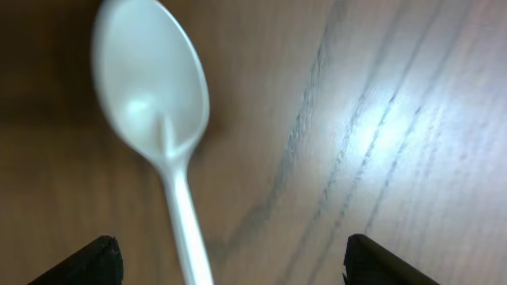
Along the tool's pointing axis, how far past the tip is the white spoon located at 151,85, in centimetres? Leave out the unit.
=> 5
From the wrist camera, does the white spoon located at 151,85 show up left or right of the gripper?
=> left
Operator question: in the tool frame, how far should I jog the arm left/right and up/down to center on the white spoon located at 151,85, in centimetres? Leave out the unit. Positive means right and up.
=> (-3, 4)
